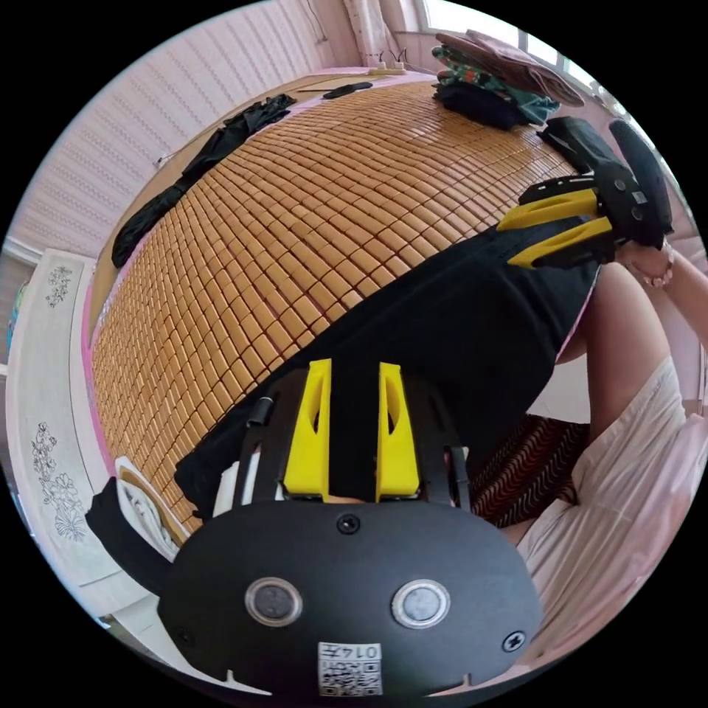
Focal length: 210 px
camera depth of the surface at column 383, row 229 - 0.28 m.
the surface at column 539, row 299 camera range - 0.21 m.
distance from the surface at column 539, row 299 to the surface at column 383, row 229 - 0.25 m.
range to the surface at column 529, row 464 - 0.35 m.
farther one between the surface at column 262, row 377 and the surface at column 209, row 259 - The surface at column 209, row 259.
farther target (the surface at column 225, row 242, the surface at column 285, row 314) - The surface at column 225, row 242.
